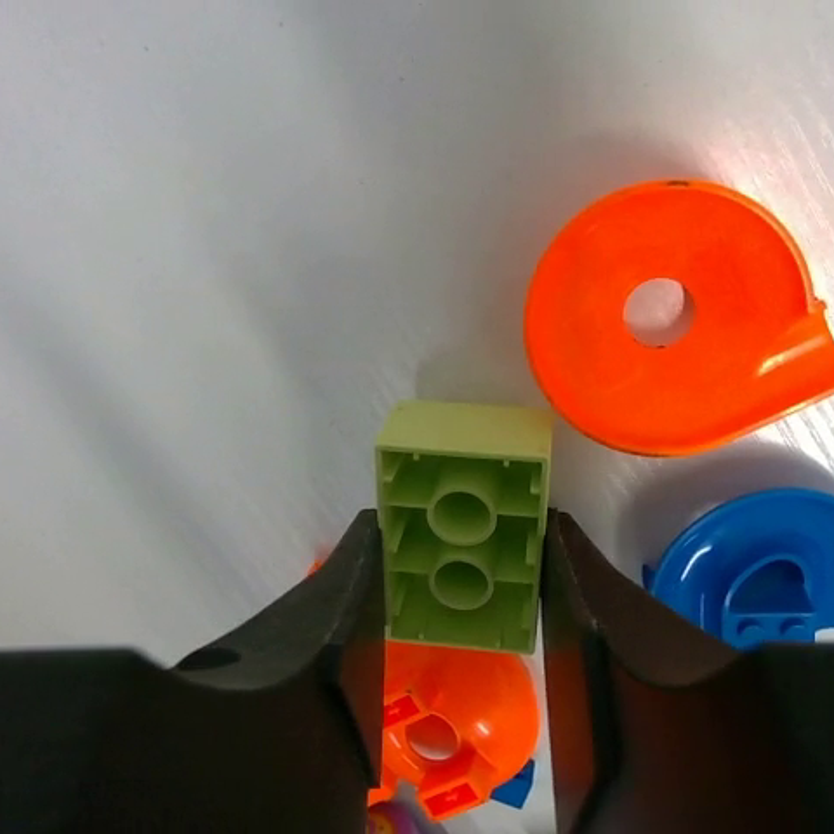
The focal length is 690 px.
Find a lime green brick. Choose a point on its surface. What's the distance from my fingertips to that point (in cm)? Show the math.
Where the fingertips would meet: at (467, 525), depth ≈ 14.9 cm
Lime green brick: at (461, 468), depth ≈ 12.5 cm
Forward = object depth - fingertip depth = 12.5 - 14.9 = -2.4 cm
Right of the fingertips ≈ -0.1 cm
Down from the fingertips ≈ -1.4 cm
Total distance = sqrt(forward^2 + right^2 + down^2) = sqrt((-2.4)^2 + (-0.1)^2 + (-1.4)^2) = 2.8 cm
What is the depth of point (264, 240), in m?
0.138
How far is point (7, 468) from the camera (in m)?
0.168
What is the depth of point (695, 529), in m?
0.130
